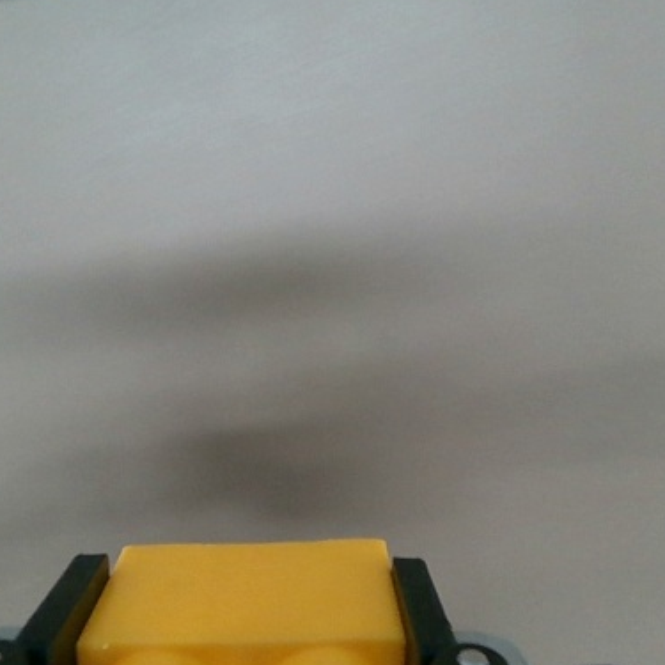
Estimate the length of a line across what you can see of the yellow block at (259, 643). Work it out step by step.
Real span ≈ 5.9 cm
Edges: (78, 643), (403, 643)
Span in pixels = 403 - 78 = 325 px
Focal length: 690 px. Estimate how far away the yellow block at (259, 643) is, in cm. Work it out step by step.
Distance from the camera = focal length · real span / span in pixels = 690 · 5.9 / 325 = 12.5 cm
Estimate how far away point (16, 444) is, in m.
0.275
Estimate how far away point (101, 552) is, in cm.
28.6
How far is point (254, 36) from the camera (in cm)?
24.7
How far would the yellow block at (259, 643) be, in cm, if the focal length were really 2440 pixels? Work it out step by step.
Distance from the camera = focal length · real span / span in pixels = 2440 · 5.9 / 325 = 44.3 cm
